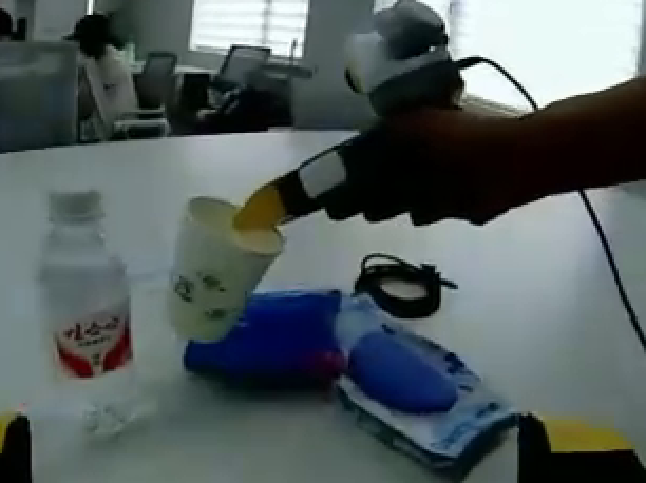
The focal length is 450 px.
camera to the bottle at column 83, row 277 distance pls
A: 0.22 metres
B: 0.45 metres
A
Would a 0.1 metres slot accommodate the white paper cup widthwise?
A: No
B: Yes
B
